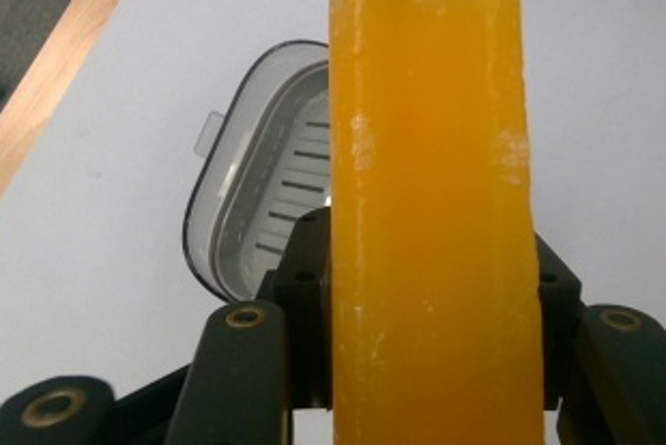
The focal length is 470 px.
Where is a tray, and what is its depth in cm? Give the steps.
Pixel: (254, 183)
Endpoints: (219, 295), (320, 44)
Span in pixels = sqrt((320 - 219)^2 + (295 - 44)^2) = 271 px
True span: about 12.2 cm
Distance = focal length * true span / span in pixels = 470 * 12.2 / 271 = 21.2 cm
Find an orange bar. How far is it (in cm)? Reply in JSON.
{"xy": [432, 259], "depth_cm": 7.5}
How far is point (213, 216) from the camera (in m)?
0.21
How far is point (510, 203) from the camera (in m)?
0.08
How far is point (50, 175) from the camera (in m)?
0.28
